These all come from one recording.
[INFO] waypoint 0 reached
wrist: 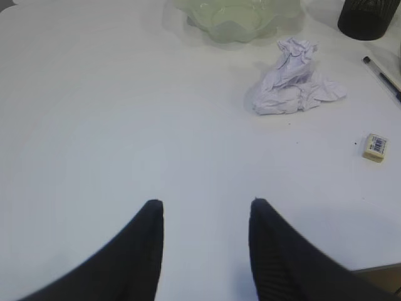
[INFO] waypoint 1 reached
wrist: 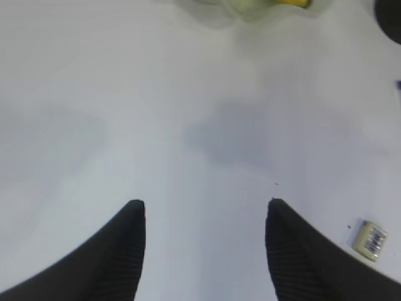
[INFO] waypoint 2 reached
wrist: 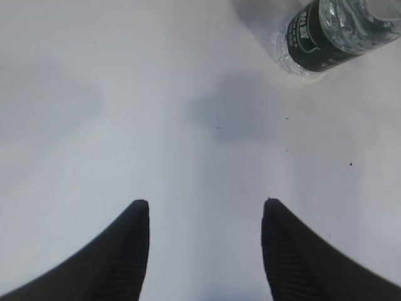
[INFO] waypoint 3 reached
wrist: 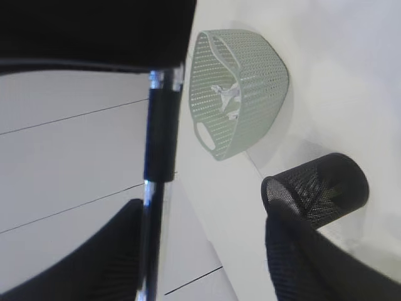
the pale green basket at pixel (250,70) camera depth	414 millimetres
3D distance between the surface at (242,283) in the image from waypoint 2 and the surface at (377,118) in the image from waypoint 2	221 millimetres
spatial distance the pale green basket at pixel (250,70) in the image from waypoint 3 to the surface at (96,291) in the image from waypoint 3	379 millimetres
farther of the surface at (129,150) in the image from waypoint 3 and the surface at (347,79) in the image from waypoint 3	The surface at (129,150) in the image from waypoint 3
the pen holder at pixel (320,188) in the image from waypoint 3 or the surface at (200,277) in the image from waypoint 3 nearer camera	The pen holder at pixel (320,188) in the image from waypoint 3
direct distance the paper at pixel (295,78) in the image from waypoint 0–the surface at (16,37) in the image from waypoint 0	503 millimetres
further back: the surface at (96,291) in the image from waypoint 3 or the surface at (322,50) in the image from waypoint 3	The surface at (322,50) in the image from waypoint 3
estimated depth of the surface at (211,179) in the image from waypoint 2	298 millimetres
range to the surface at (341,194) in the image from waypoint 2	322 millimetres
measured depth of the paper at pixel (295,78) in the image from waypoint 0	417 millimetres
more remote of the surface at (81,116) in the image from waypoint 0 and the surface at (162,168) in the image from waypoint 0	The surface at (81,116) in the image from waypoint 0
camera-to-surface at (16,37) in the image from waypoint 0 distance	573 millimetres
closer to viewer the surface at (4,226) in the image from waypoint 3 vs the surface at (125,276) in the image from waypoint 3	The surface at (125,276) in the image from waypoint 3
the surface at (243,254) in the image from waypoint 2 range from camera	302 millimetres
